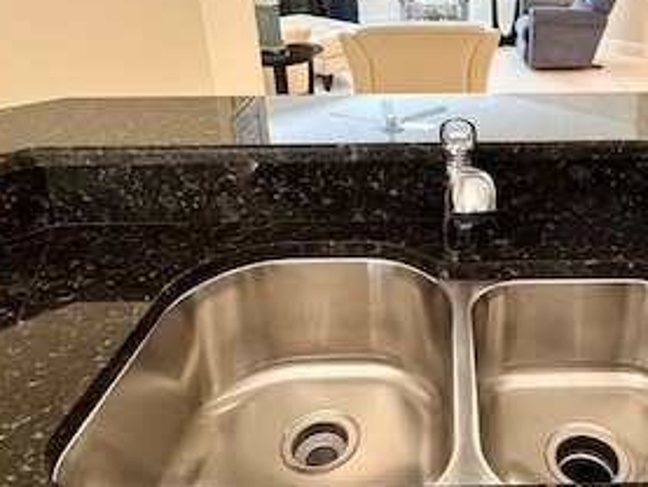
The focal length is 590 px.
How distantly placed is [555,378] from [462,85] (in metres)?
1.95

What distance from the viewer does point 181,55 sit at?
2694 mm

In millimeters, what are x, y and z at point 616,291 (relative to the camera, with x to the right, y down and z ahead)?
(445, 74, 844)

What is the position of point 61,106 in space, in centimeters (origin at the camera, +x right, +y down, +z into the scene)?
(-51, -30, 135)

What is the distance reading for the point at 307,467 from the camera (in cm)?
94

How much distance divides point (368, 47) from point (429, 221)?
1.79 meters

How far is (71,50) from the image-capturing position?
2473 mm

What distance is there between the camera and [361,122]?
1114mm

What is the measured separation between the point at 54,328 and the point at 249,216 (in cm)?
33

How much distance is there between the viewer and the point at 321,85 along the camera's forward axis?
488 cm

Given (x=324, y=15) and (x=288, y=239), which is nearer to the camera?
(x=288, y=239)

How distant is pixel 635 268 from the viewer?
0.81 m

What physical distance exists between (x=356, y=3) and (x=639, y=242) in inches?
258

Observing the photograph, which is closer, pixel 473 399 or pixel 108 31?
pixel 473 399

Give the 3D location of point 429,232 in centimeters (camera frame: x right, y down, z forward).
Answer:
(18, -2, 98)

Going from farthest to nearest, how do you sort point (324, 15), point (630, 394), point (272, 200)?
point (324, 15) > point (272, 200) > point (630, 394)

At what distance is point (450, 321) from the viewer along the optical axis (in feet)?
2.88

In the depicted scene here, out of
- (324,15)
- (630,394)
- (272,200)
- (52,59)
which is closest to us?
(630,394)

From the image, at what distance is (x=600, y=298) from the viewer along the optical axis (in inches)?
33.8

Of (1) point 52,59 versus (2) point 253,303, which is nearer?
(2) point 253,303

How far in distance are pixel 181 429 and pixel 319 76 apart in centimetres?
419

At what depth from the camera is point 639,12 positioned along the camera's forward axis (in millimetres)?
5033

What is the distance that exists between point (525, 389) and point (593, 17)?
15.1 ft
